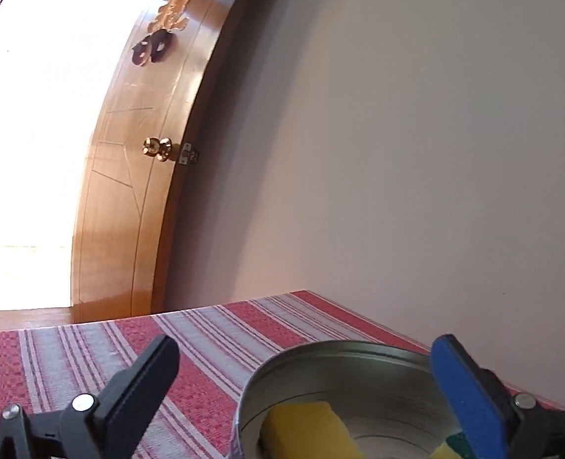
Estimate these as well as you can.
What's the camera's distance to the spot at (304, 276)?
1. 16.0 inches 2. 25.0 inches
2
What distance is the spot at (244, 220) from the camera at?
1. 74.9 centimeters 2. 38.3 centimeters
1
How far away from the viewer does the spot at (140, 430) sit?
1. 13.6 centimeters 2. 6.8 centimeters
2
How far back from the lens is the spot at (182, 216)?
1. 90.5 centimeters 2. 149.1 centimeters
1
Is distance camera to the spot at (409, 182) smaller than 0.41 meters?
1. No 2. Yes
1
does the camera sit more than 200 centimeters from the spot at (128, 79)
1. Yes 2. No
2
